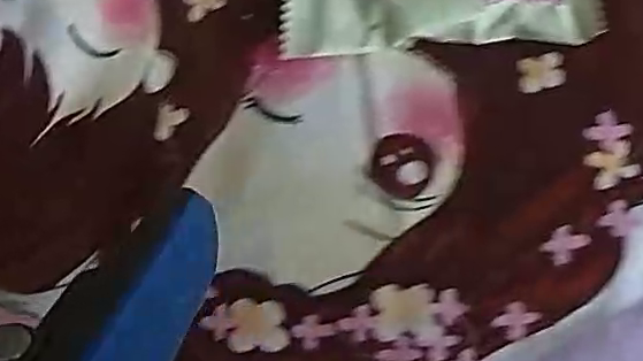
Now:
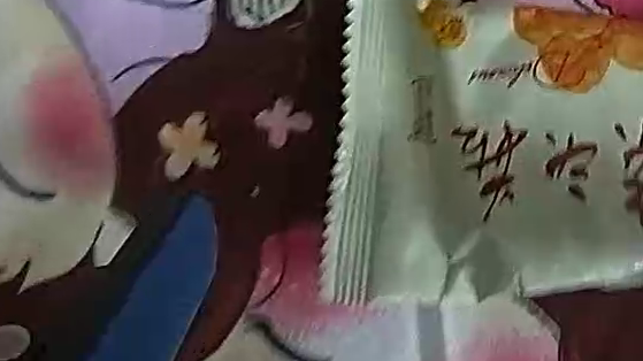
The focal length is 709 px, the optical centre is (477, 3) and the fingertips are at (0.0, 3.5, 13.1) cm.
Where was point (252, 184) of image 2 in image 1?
[243, 12]
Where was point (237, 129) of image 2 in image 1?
out of view
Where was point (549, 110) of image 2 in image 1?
out of view
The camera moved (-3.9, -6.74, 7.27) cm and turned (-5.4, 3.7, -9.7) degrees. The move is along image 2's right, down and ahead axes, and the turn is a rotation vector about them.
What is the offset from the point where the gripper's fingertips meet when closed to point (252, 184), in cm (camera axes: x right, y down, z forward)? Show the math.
Same point in image 1: (243, 12)
Lens distortion: significant, but it mostly cancels in the depth
Corrected for the turn = (243, 12) rotated by (5.4, -3.7, 9.7) degrees = (197, -100)
Parallax in y = -100 − 184 = -284 px
Pixels from centre = -100 − 3 = -103 px
Depth = (focal length × move down − pixels from centre × move ahead) / parallax = (709 × (-6.74) − (-103) × 7.27) / (-284) = (-4778.66 − (-748.81)) / (-284) = -4029.85 / (-284) = 14.2 cm
Right of the camera ≈ -4.8 cm
Down from the camera ≈ 3.8 cm
Offset = (right, down, depth) − fingertips = (-4.8, 3.8, 14.2) − (0.0, 3.5, 13.1) = (-4.8, 0.3, 1.1) cm
Would the fingertips close on that exact spot? maybe
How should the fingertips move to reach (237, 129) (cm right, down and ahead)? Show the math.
Same point in image 1: out of view, so can't triangulate
Depth ≈ 13.9 cm
Right of the camera ≈ -5.0 cm
Down from the camera ≈ 2.6 cm
Offset = (right, down, depth) − fingertips = (-5.0, 2.6, 13.9) − (0.0, 3.5, 13.1) = (-5.0, -0.9, 0.8) cm
Would the fingertips close on that exact spot? maybe
